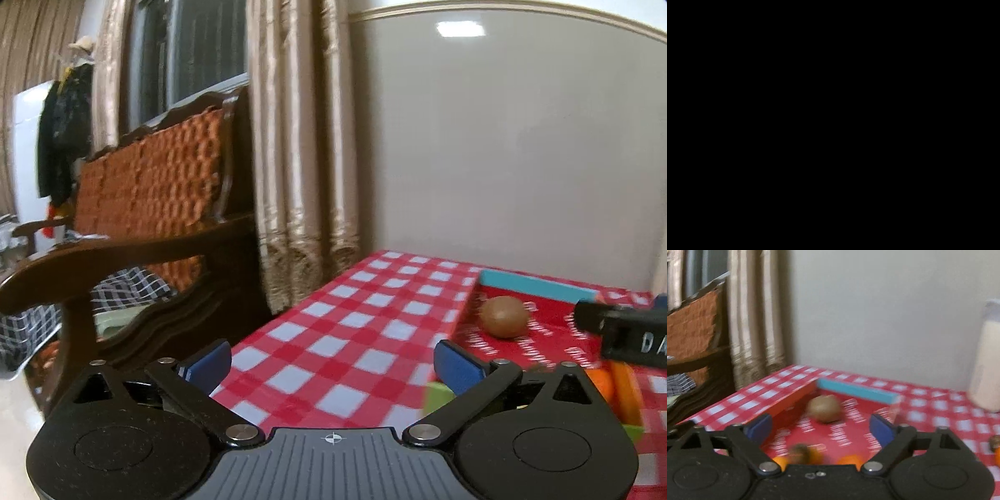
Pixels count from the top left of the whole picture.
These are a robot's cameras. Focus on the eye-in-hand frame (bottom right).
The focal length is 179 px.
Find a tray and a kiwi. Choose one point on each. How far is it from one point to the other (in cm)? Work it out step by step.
Tray: at (857, 391), depth ≈ 33.0 cm
Kiwi: at (825, 408), depth ≈ 30.1 cm
Gap in the image plane ≈ 6.7 cm
Depth gap = 33.0 − 30.1 = 2.9 cm
Distance = √(gap in the image plane² + depth gap²) = √(6.7² + 2.9²) = 7.3 cm
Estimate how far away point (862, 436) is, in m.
0.276
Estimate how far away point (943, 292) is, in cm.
36.8
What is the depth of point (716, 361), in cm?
64.5
